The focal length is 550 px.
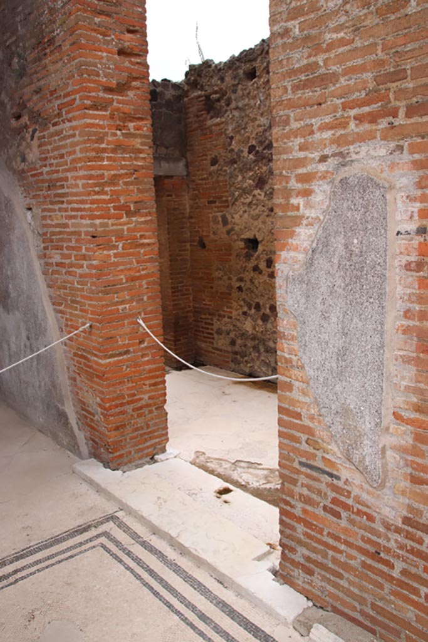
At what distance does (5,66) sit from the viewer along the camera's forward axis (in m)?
4.62

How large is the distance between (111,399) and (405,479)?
2.53 m

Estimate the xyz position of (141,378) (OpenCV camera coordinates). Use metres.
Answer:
(-0.58, 0.46, 4.38)

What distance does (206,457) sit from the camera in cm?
477

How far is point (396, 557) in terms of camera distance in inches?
91.1

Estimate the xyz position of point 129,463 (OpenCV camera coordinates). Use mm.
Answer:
(-682, 1150, 4410)

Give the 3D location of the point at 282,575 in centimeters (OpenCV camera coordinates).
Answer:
(36, 135, 289)

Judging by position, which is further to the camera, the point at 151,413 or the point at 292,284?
the point at 151,413

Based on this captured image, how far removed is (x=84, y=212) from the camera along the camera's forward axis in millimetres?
3979

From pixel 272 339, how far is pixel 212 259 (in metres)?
1.46

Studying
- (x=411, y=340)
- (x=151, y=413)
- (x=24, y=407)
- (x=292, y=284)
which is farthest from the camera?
(x=24, y=407)

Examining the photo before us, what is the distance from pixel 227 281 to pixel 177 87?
2.69 m

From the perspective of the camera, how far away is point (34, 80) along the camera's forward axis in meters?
4.27

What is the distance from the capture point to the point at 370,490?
2377 millimetres

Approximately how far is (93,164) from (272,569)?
9.46 ft

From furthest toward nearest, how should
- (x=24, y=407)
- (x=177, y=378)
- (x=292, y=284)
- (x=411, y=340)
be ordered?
(x=177, y=378) > (x=24, y=407) > (x=292, y=284) > (x=411, y=340)

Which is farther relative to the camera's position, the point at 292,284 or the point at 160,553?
the point at 160,553

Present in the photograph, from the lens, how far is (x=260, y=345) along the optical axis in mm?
6945

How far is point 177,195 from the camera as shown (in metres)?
7.60

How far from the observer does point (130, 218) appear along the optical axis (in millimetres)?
4137

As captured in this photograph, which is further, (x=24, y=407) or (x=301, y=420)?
(x=24, y=407)

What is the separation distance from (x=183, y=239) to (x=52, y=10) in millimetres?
4014

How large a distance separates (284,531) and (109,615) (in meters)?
1.02
